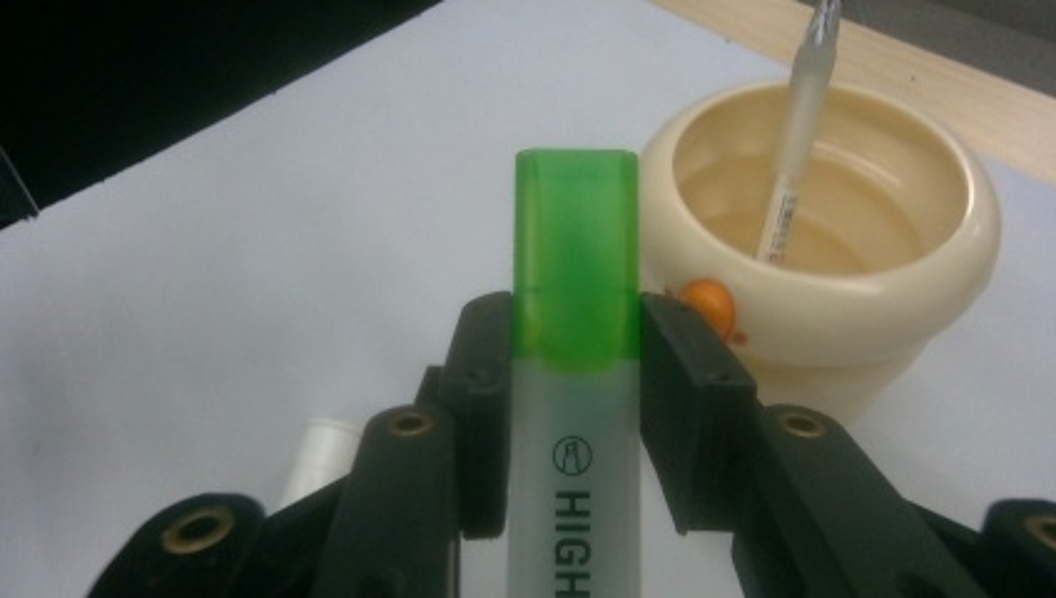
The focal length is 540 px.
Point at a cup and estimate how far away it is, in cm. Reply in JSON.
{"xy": [838, 315], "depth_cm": 13.2}
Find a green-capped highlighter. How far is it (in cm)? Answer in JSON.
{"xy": [574, 482], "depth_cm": 8.0}
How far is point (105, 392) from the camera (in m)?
0.262
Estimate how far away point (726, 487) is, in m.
0.074
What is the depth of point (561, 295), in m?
0.080
